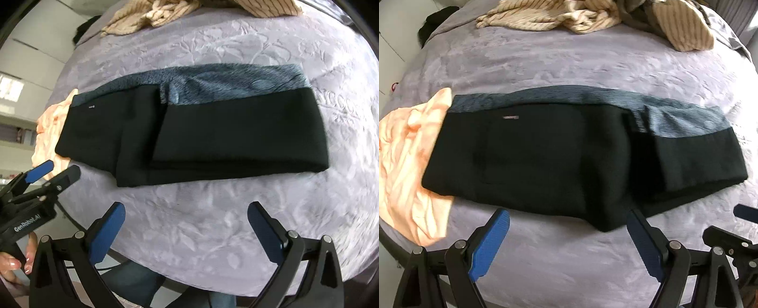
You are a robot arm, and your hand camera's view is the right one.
**Question:** The bed at <566, 263> — depth? Answer in cm.
**Answer:** 19.5 cm

**Question:** the depth at pixel <633, 269>? Answer in cm.
**Answer:** 18.5 cm

**Question:** Give the depth of pixel <443, 236> relative to the camera. Answer in cm.
**Answer:** 19.8 cm

**Question:** Range to pixel <691, 219>? Answer in cm.
**Answer:** 19.2 cm

**Question:** does pixel <547, 175> sit further than 50 cm away from the lens
Answer yes or no.
**Answer:** No

